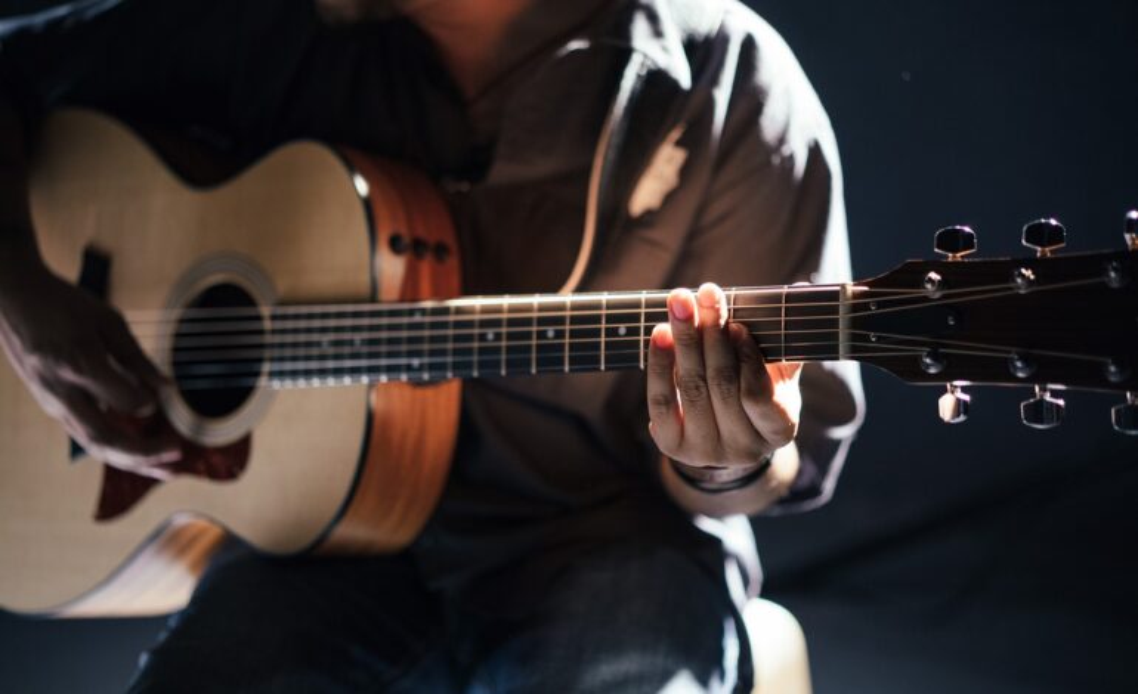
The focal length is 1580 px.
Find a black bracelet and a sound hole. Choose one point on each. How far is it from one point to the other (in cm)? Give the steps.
Black bracelet: pixel (723, 485), depth ≈ 113.7 cm
Sound hole: pixel (219, 350), depth ≈ 122.5 cm
Gap in the image plane ≈ 39.3 cm
Depth gap = 122.5 − 113.7 = 8.8 cm
Total distance = √(gap in the image plane² + depth gap²) = √(39.3² + 8.8²) = 40.3 cm
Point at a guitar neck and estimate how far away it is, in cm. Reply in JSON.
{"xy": [526, 334], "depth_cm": 108.0}
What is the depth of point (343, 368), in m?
1.165
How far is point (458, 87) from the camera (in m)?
1.314
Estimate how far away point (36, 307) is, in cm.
124.4
